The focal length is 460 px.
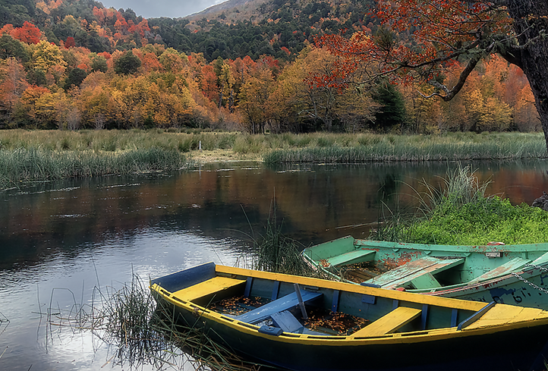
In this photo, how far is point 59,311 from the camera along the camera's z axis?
7.62 m

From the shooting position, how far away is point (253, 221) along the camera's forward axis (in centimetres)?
1324

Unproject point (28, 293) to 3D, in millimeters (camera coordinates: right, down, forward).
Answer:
(-4041, 1728, 8442)

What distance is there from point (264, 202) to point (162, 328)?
9797 mm

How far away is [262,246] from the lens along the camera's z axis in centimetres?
864

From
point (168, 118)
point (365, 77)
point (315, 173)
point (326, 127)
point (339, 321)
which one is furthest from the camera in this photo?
point (168, 118)

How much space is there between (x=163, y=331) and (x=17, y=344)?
188cm

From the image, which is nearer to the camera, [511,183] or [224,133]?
[511,183]

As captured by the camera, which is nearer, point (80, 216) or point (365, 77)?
point (365, 77)

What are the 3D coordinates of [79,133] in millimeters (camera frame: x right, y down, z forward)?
(-11872, -3379, 29806)

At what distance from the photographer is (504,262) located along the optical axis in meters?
6.35

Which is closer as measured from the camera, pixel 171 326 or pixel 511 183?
pixel 171 326

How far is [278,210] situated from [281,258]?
598cm

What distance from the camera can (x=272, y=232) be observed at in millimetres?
8782

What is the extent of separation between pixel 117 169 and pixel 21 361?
17005 mm

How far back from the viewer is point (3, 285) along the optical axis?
885 centimetres

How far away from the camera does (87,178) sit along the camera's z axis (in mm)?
20885

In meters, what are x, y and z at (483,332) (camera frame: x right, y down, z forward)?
(1.67, 1.15, 3.68)

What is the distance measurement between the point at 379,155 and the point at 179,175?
12.0 metres

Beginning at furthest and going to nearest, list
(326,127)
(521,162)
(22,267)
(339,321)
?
(326,127) > (521,162) > (22,267) > (339,321)

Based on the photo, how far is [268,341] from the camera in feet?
15.9

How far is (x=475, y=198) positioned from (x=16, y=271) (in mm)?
10053

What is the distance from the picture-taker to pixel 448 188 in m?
13.1
